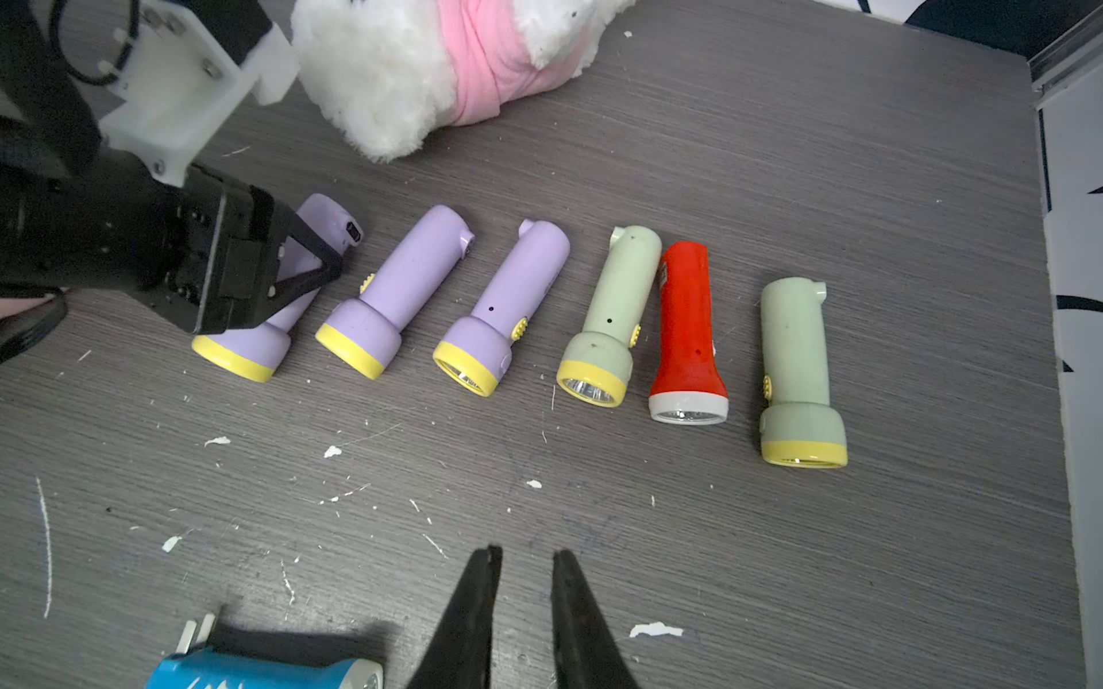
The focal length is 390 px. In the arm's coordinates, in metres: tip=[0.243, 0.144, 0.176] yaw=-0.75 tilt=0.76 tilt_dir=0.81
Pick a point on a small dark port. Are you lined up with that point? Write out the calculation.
Small dark port: at (354, 231)
Spot straight below the gripper: (529, 509)
Gap right in the image ≈ -0.130 m
Gap up in the image ≈ 0.177 m
Image right, in the arm's axes = (cos(yaw), sin(yaw)) = (cos(-0.75), sin(-0.75)) = (0.732, -0.682)
Image up, in the arm's axes = (-sin(yaw), cos(yaw)) = (0.682, 0.732)
Move = gap right · image right + gap up · image up = -0.130 · (0.732, -0.682) + 0.177 · (0.682, 0.732) = (0.026, 0.218) m
Goal = tip + move = (0.243, 0.144) + (0.026, 0.218) = (0.269, 0.362) m
Distance to move = √(0.026² + 0.218²) = 0.220 m
Lined up (within 0.02 m)? 0.220 ≥ 0.02, so no
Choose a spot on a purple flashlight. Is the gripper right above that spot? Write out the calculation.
Purple flashlight: at (239, 351)
Spot straight below the gripper: (529, 509)
Gap right in the image ≈ -0.179 m
Gap up in the image ≈ 0.085 m
Image right, in the arm's axes = (cos(yaw), sin(yaw)) = (cos(-0.75), sin(-0.75)) = (0.732, -0.682)
Image up, in the arm's axes = (-sin(yaw), cos(yaw)) = (0.682, 0.732)
Move = gap right · image right + gap up · image up = -0.179 · (0.732, -0.682) + 0.085 · (0.682, 0.732) = (-0.073, 0.184) m
Goal = tip + move = (0.243, 0.144) + (-0.073, 0.184) = (0.170, 0.328) m
Distance to move = √((-0.073)² + 0.184²) = 0.198 m
Lined up (within 0.02 m)? 0.198 ≥ 0.02, so no
